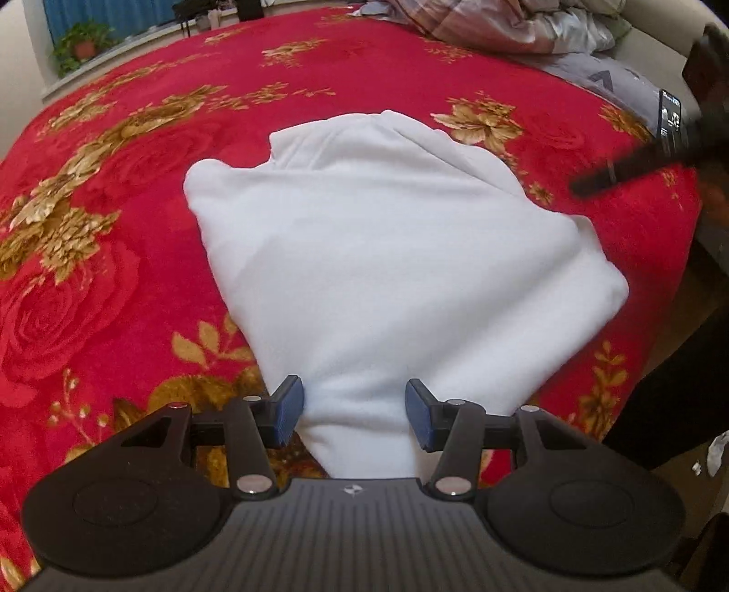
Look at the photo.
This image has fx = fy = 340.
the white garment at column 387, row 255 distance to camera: 18 cm.
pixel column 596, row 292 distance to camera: 18 cm.
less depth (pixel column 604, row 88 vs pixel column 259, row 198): Pixel column 259, row 198.
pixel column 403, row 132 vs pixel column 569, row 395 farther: Pixel column 403, row 132.
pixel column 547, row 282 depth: 18 cm.
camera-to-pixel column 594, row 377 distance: 19 cm.
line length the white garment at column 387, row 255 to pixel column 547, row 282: 10 cm.
